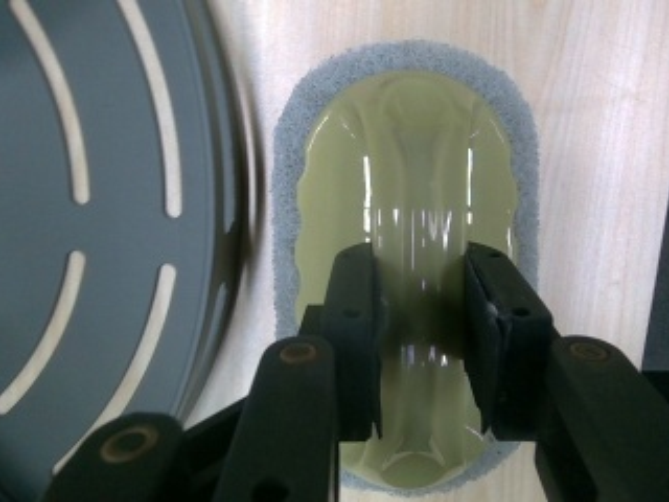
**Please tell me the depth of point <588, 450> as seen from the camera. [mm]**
55 mm

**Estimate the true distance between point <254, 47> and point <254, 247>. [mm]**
86 mm

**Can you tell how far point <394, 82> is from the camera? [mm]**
95 mm

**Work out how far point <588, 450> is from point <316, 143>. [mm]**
80 mm

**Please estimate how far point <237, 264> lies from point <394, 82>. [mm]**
134 mm

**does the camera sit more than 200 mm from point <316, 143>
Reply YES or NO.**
NO

